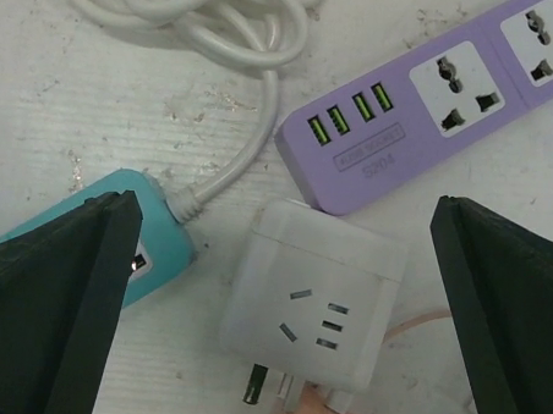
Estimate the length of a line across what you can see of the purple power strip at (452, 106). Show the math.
Real span ≈ 4.8 cm
Edge pixels: (420, 46), (472, 143)
Span in the image = √((472 - 420)² + (143 - 46)²) = 110 px
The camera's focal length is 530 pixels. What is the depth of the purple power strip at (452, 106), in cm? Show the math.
Depth = focal length × real span / span in the image = 530 × 4.8 / 110 = 23.1 cm
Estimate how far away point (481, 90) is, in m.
0.234
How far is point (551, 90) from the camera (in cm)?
23.8
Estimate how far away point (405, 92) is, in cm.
23.0
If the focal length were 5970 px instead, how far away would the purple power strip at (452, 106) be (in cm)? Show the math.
Depth = focal length × real span / span in the image = 5970 × 4.8 / 110 = 260.5 cm
